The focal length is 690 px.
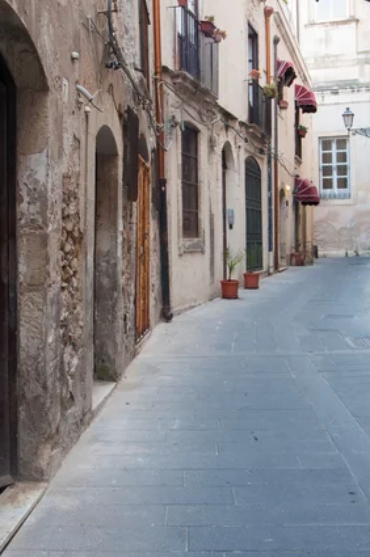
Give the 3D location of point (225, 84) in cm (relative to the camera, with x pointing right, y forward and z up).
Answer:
(77, 1327, 375)

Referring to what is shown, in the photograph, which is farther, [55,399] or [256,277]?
[256,277]

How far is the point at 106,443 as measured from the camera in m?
4.37

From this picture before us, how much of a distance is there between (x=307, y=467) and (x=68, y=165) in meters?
2.25

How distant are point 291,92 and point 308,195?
3254mm

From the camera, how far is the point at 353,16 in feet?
86.7

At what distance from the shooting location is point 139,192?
7839 millimetres

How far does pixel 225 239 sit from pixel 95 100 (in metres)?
8.74

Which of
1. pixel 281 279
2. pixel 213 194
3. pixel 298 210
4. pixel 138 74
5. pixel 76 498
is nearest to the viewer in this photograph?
pixel 76 498

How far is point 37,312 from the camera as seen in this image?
3662mm

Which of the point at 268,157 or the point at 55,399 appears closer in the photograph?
the point at 55,399

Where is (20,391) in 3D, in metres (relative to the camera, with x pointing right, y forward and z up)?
(-0.87, 3.68, -0.60)

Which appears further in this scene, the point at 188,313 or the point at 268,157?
the point at 268,157

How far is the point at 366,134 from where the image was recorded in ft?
71.3

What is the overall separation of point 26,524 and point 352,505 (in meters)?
1.55

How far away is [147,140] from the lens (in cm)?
840

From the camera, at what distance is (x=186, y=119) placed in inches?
425

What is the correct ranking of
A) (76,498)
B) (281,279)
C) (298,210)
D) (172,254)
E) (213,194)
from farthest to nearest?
(298,210)
(281,279)
(213,194)
(172,254)
(76,498)

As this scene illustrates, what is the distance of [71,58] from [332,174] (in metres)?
23.9

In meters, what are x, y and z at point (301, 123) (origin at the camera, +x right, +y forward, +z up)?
(4.12, 24.55, 5.50)

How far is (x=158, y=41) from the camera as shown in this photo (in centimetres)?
913

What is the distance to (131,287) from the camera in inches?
277

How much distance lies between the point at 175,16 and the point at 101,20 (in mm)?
5261
